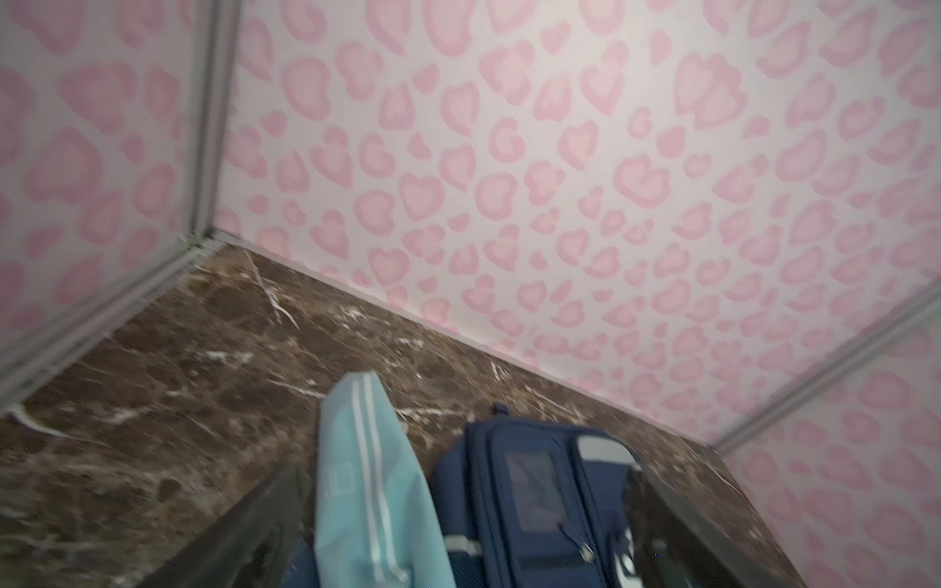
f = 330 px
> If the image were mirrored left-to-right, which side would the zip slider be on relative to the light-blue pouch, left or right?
Left.
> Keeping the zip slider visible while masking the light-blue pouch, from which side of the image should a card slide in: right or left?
Left.
